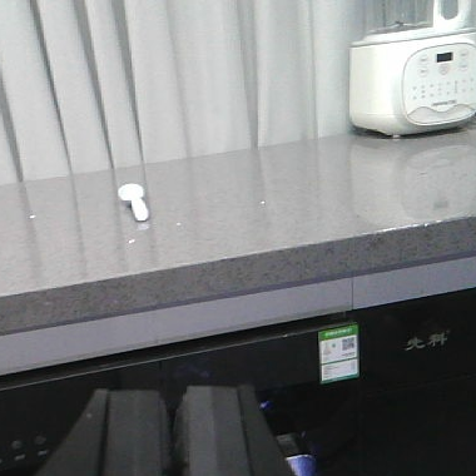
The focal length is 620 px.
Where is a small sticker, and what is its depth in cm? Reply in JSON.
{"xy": [338, 341], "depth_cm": 69.1}
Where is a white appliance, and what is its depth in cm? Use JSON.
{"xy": [416, 63], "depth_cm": 106.0}
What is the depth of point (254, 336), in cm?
67.7
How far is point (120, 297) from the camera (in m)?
0.639
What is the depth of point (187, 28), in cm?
119.7
